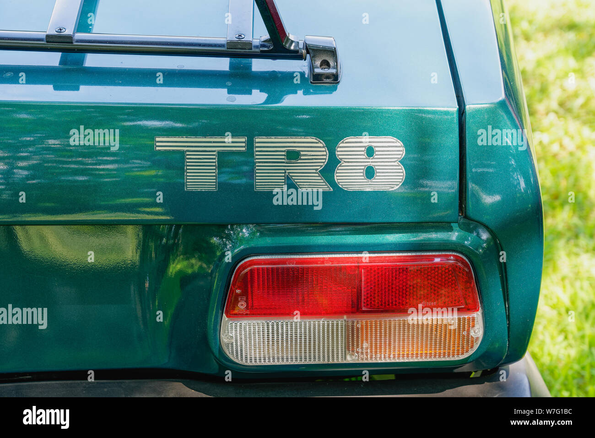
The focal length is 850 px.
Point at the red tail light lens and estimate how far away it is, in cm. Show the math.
Location: (351, 309)
Edge pixels: (225, 312), (478, 305)
Apparent span = sqrt((478 - 225)**2 + (312 - 305)**2) = 253 px
Actual span ~ 31.0 cm
Distance from the camera = focal length * actual span / apparent span = 850 * 31.0 / 253 = 104.2 cm
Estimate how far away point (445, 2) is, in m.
1.147
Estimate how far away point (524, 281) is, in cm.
104.7
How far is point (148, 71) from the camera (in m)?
1.039
